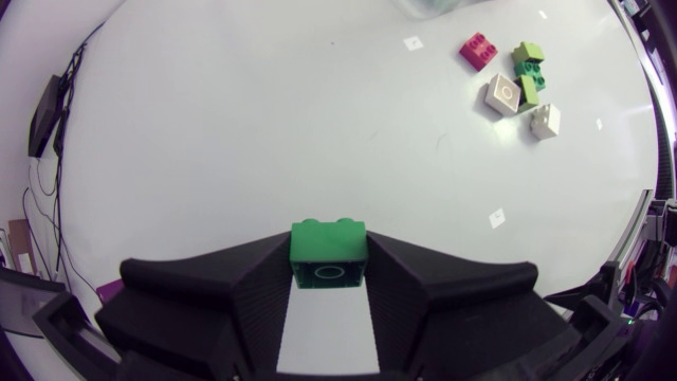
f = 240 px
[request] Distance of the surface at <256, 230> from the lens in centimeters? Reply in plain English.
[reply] The depth is 21.6 centimetres.
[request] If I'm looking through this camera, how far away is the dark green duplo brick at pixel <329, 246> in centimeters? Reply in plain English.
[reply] The dark green duplo brick at pixel <329, 246> sits about 9.3 centimetres away.
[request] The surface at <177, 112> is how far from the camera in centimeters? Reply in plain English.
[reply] It's roughly 23.4 centimetres from the lens.
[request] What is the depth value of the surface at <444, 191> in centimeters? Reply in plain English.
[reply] I'd say 20.2 centimetres.
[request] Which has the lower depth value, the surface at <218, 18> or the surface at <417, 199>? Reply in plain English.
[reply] The surface at <417, 199> is closest.
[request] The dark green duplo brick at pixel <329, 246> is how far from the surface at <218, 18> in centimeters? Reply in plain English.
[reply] 30.6 centimetres or so.
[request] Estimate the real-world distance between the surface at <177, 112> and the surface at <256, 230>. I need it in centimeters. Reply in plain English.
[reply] 16.6 centimetres
